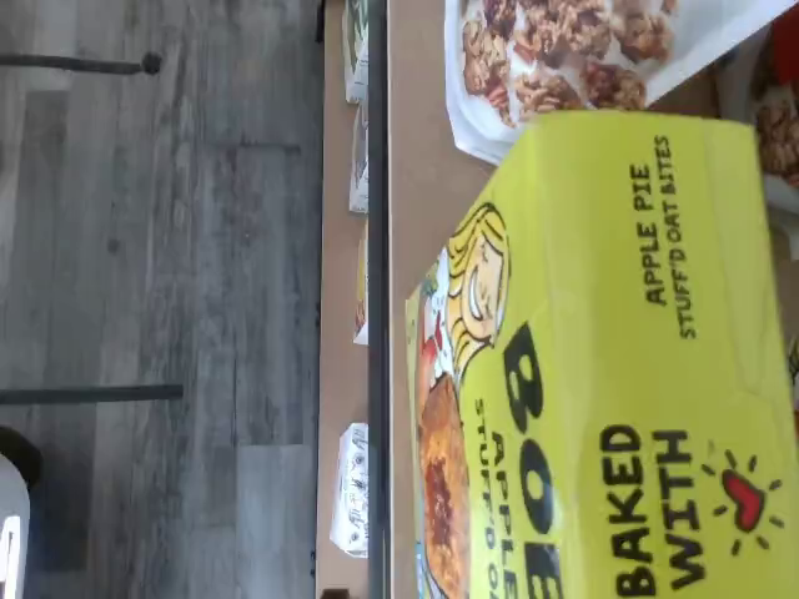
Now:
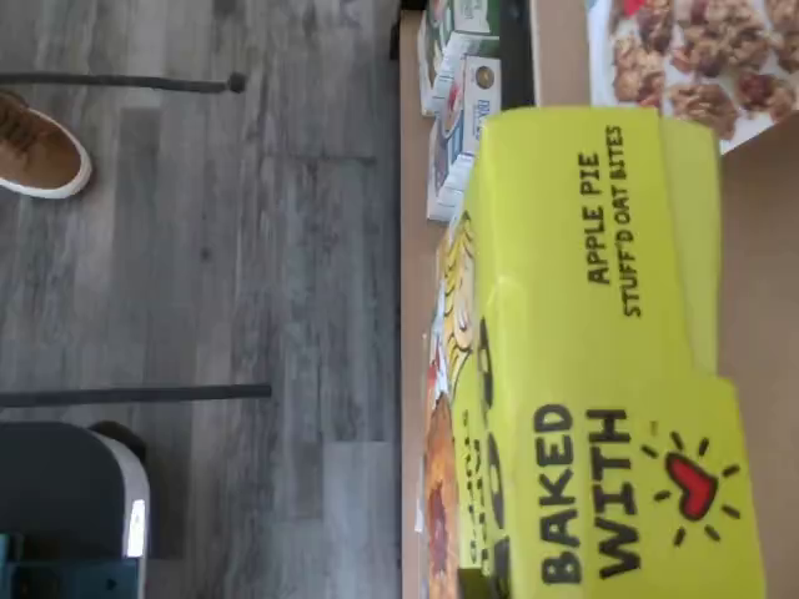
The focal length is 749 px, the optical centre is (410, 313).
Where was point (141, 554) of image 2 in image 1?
[15, 575]
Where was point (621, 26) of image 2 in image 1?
[470, 7]
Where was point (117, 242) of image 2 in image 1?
[18, 232]
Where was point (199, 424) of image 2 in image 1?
[103, 428]
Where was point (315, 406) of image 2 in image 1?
[229, 407]
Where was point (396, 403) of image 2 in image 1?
[316, 404]
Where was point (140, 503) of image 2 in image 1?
[14, 519]
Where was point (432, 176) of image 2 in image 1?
[353, 167]
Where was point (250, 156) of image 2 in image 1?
[164, 142]
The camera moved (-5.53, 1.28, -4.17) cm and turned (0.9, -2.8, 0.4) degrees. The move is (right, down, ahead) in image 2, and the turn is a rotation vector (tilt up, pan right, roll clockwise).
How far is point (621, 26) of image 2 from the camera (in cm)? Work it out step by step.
Same point in image 1: (470, 7)
Lens distortion: small
Corrected for the turn = (470, 7) rotated by (-0.9, 2.8, -0.4) degrees = (504, 19)
Disparity in x = 504 − 621 = -117 px
Pixels from centre = 504 − 410 = 94 px
Depth = (focal length × move right − pixels from centre × move ahead) ÷ disparity = (749 × (-5.53) − 94 × (-4.17)) ÷ (-117) = (-4141.97 − (-391.98)) ÷ (-117) = -3749.99 ÷ (-117) = 32.1 cm
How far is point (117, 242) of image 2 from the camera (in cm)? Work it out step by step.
Same point in image 1: (18, 232)
Lens distortion: small
Corrected for the turn = (18, 232) rotated by (-0.9, 2.8, -0.4) degrees = (64, 248)
Disparity in x = 64 − 117 = -53 px
Pixels from centre = 64 − 410 = -346 px
Depth = (focal length × move right − pixels from centre × move ahead) ÷ disparity = (749 × (-5.53) − (-346) × (-4.17)) ÷ (-53) = (-4141.97 − 1442.82) ÷ (-53) = -5584.79 ÷ (-53) = 105.4 cm
